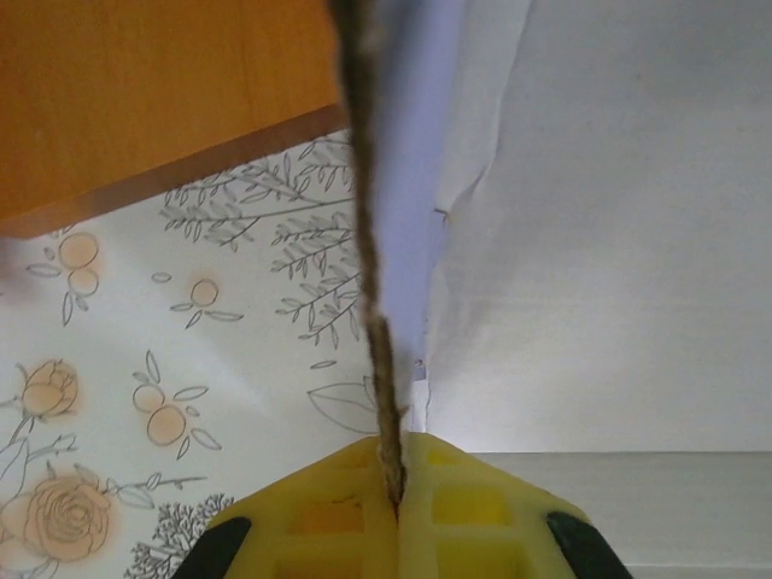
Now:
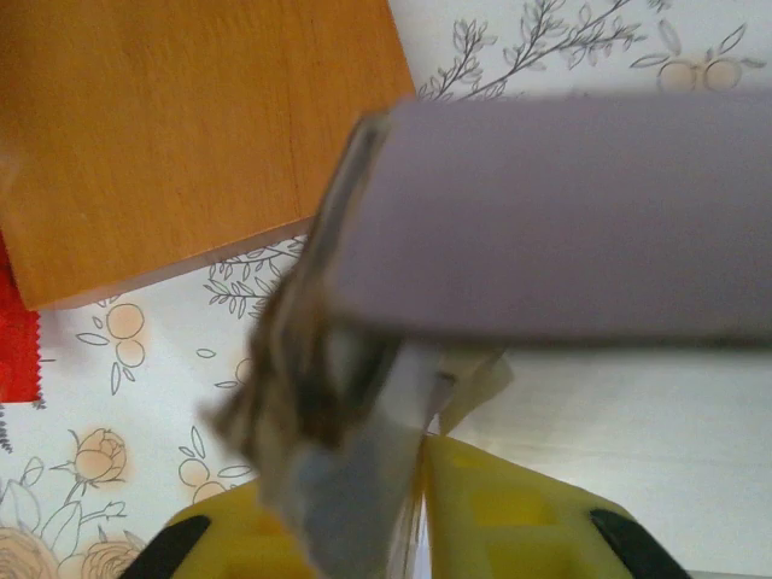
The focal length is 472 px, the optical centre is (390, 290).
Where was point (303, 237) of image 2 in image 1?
[259, 161]
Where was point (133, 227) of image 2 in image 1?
[89, 143]
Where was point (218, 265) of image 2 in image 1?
[174, 192]
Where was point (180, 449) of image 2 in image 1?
[134, 375]
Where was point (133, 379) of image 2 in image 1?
[86, 307]
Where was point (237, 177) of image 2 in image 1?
[192, 94]
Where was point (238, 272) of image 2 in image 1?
[193, 197]
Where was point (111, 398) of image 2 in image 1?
[63, 329]
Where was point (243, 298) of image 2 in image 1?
[198, 222]
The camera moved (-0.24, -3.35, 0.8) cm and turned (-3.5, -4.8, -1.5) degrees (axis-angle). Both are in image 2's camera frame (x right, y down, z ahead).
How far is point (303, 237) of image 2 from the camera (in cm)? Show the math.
In image 1: (259, 161)
Lens distortion: small
Without the rotation = (259, 161) rotated by (3.5, 4.8, 1.5) degrees = (302, 129)
Parallax in y = 129 - 237 = -108 px
Pixels from centre = 129 - 290 = -161 px
Depth = (focal length · move down - pixels from centre · move ahead) / parallax = (472 · (-3.35) - (-161) · 0.8) / (-108) = (-1581.2 - (-128.8)) / (-108) = -1452.4 / (-108) = 13.4 cm
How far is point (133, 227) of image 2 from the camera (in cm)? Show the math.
In image 1: (89, 143)
Lens distortion: small
Without the rotation = (89, 143) rotated by (3.5, 4.8, 1.5) degrees = (140, 111)
Parallax in y = 111 - 227 = -116 px
Pixels from centre = 111 - 290 = -179 px
Depth = (focal length · move down - pixels from centre · move ahead) / parallax = (472 · (-3.35) - (-179) · 0.8) / (-116) = (-1581.2 - (-143.2)) / (-116) = -1438 / (-116) = 12.4 cm
